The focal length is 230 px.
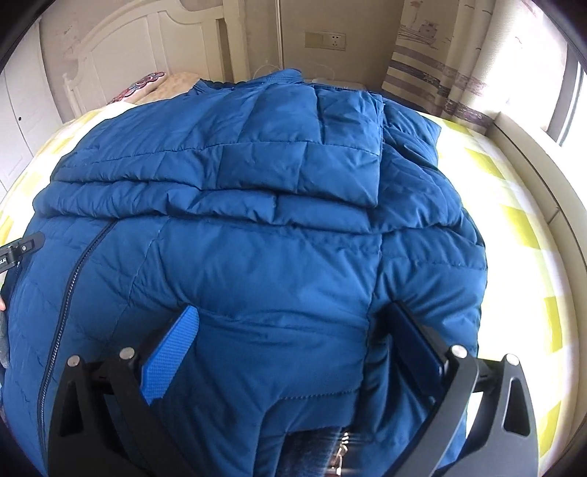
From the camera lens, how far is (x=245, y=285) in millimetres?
108

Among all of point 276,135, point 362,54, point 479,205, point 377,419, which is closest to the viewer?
point 377,419

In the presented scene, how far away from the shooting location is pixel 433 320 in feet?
0.30

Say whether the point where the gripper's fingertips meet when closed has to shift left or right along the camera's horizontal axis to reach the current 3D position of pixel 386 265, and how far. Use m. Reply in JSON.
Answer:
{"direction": "right", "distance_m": 0.049}

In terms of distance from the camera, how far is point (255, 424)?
0.241ft

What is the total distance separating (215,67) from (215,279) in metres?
1.14

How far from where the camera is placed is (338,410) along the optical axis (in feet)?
0.25

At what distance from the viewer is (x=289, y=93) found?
16.1 cm

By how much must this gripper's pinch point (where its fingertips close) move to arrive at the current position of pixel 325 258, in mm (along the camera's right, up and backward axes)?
(16, 27, 13)

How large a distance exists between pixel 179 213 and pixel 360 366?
5.33 inches

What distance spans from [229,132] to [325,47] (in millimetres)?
972

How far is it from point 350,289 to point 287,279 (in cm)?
3.1

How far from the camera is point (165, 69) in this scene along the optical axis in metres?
0.78

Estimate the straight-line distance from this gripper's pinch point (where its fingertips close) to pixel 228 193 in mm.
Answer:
76

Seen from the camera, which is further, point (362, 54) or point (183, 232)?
point (362, 54)

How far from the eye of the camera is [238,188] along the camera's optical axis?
0.13 meters

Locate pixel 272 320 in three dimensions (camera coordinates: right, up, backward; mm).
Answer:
(-9, -37, -99)

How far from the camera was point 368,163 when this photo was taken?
0.401 ft

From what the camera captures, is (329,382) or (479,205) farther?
(479,205)

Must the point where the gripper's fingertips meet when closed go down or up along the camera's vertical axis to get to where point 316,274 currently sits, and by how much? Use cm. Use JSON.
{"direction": "up", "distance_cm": 2.0}

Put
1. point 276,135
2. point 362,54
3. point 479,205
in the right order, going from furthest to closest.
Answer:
point 362,54 → point 479,205 → point 276,135

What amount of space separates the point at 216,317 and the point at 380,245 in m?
0.09

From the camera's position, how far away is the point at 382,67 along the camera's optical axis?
736 millimetres

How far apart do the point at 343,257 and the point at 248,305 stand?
54 mm

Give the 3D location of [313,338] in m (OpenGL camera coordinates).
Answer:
(0.010, -0.044, -0.095)

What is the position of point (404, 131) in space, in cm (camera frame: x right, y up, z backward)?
(10.4, 10.1, -17.4)

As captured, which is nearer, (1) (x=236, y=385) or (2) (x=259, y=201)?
(1) (x=236, y=385)
